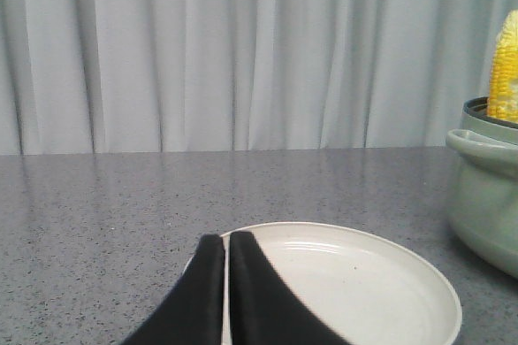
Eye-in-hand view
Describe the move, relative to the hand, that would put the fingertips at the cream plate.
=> 11.9 centimeters to the right, 16.0 centimeters down, 18.6 centimeters forward
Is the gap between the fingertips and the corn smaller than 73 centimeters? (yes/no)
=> yes
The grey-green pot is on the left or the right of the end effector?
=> right
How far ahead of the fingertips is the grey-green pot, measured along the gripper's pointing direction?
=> 22.1 centimeters
